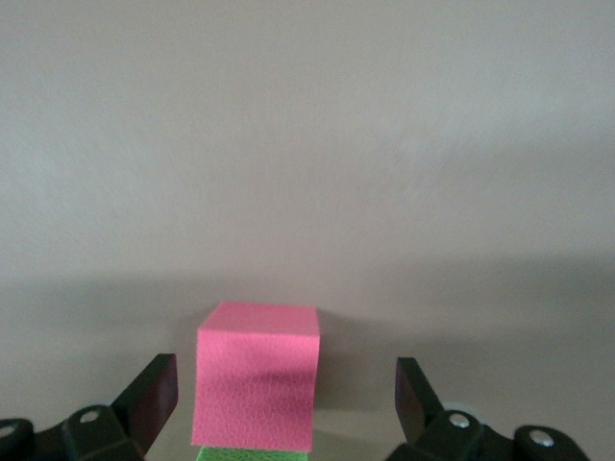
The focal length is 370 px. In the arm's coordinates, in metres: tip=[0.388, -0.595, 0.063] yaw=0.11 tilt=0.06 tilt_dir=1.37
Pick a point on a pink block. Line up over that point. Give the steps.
Pink block: at (257, 350)
Where the gripper would land: (288, 364)
Gap right in the picture ≈ -0.015 m
Gap up in the picture ≈ 0.008 m
Picture right, in the arm's axes = (cos(yaw), sin(yaw)) = (cos(0.11), sin(0.11)) = (0.994, 0.110)
Picture up, in the arm's axes = (-sin(yaw), cos(yaw)) = (-0.110, 0.994)
Move = gap right * picture right + gap up * picture up = -0.015 * (0.994, 0.110) + 0.008 * (-0.110, 0.994) = (-0.016, 0.006) m
Goal = tip + move = (0.388, -0.595) + (-0.016, 0.006) = (0.372, -0.589) m
Length of the move = sqrt((-0.016)^2 + 0.006^2) = 0.017 m
Lined up already (within 0.02 m)? 0.017 < 0.02, so yes
